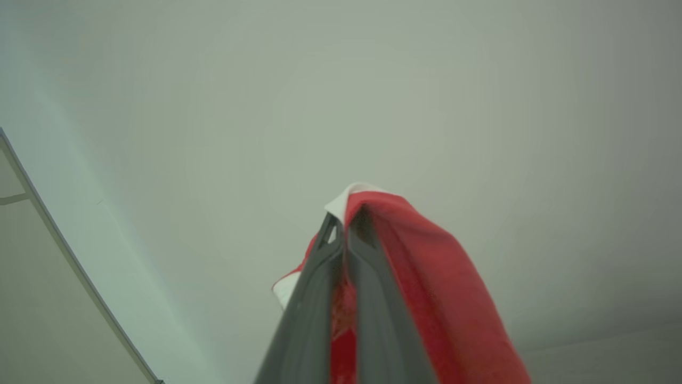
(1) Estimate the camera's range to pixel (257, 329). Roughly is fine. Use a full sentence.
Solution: From the viewpoint of this photo, pixel (257, 329) is 26in away.
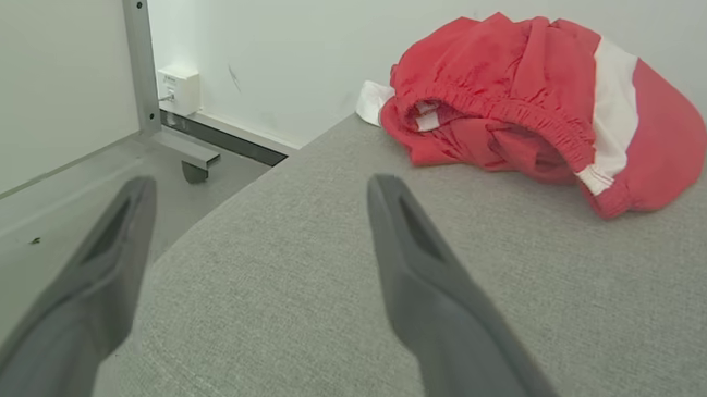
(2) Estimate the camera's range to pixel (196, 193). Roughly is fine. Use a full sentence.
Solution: From the viewpoint of this photo, pixel (196, 193) is 37in away.
